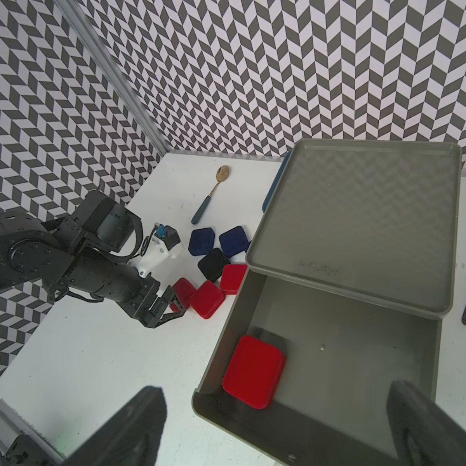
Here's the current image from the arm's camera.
> What's the depth to the red box at pixel x=256, y=363? I need it in cm. Just the number.
27.4
> Can the hand, opened 9 centimeters, get around the red box at pixel x=256, y=363? (yes/no)
yes
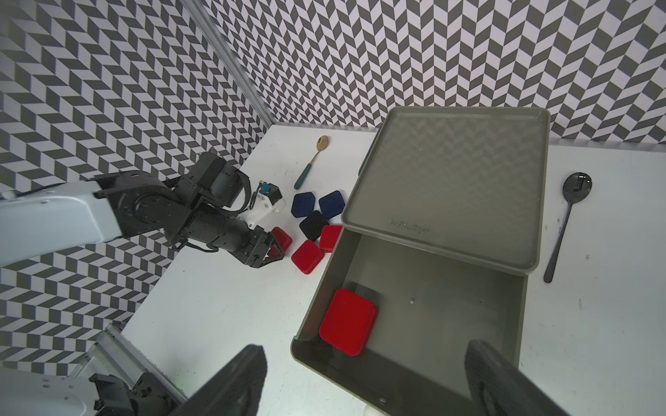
> What's the depth to the red box at pixel x=345, y=328? I need it in cm. Just the number.
25.9
